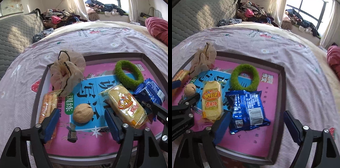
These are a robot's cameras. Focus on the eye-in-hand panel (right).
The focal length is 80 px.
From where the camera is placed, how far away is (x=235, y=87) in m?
0.16

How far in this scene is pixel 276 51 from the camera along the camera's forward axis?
0.991ft

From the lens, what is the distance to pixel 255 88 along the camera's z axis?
0.537 feet

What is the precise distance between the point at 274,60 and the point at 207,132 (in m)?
0.26

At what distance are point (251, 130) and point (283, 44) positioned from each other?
1.448 feet

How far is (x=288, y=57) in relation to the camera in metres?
0.29

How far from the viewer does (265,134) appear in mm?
120

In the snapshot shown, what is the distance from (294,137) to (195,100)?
16.7 cm

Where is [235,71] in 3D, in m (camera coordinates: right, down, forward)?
(-0.048, -0.029, 0.180)

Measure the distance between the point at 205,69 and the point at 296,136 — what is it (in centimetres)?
22.7

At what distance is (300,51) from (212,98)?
480mm

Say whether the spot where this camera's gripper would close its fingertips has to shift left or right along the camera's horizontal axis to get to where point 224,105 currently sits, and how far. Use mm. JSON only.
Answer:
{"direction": "left", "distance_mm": 66}

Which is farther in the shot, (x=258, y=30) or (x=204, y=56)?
(x=258, y=30)

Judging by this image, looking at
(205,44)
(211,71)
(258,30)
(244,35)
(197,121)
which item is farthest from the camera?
(258,30)

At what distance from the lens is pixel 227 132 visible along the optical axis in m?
0.11

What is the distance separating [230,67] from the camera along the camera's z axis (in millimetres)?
215

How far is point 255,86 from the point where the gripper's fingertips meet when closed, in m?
0.06

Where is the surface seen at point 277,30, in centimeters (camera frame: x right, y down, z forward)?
(26.3, -68.0, 80.9)

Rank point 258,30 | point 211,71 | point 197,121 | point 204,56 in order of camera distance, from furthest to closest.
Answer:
point 258,30
point 211,71
point 204,56
point 197,121

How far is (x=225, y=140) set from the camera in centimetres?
10.4

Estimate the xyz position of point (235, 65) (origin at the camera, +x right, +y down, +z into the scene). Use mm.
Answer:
(-61, -53, 221)

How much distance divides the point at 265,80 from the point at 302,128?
0.15 m

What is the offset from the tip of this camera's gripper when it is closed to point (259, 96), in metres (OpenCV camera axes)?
(0.002, -0.024, 0.012)

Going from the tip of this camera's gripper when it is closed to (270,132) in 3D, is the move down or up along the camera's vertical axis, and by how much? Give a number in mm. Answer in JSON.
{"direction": "down", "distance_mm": 40}

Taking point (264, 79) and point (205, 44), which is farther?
point (205, 44)

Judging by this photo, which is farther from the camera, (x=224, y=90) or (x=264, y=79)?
(x=264, y=79)

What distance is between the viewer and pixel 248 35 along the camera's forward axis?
413 millimetres
